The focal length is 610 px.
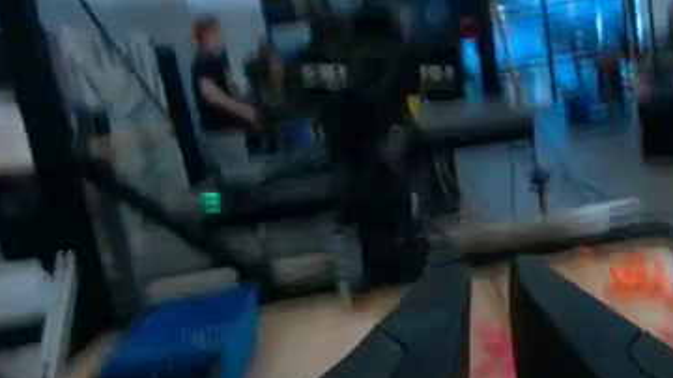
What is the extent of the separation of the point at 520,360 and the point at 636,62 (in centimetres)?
476.3

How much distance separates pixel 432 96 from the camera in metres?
0.643

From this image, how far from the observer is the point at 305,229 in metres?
1.162

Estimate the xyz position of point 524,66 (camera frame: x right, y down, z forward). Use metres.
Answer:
(1.470, -0.958, 4.595)

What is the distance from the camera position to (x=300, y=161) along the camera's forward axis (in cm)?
133.8

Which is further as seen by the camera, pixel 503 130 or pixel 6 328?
pixel 503 130

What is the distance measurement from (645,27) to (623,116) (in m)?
0.678

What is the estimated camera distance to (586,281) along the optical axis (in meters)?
0.650

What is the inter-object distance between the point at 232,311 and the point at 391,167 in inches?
9.52

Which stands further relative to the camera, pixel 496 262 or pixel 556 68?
pixel 556 68

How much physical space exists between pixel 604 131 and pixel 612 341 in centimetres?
490.4

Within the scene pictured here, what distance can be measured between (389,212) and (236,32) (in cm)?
344.6

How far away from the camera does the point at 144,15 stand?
3909mm

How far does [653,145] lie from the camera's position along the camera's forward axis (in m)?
4.161

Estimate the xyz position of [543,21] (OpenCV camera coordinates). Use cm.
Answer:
(158.2, -128.4, 446.9)

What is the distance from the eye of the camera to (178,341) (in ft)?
2.199

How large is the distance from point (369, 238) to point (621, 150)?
182.59 inches

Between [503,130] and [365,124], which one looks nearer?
[365,124]

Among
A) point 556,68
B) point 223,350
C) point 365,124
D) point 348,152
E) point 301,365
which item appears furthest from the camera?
point 556,68

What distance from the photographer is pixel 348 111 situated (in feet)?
2.036

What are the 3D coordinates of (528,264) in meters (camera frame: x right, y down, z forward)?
(0.032, 0.013, 0.098)

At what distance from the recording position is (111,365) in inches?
22.30

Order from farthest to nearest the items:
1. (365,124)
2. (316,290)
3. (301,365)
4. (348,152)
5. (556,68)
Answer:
(556,68) > (316,290) > (348,152) > (365,124) > (301,365)
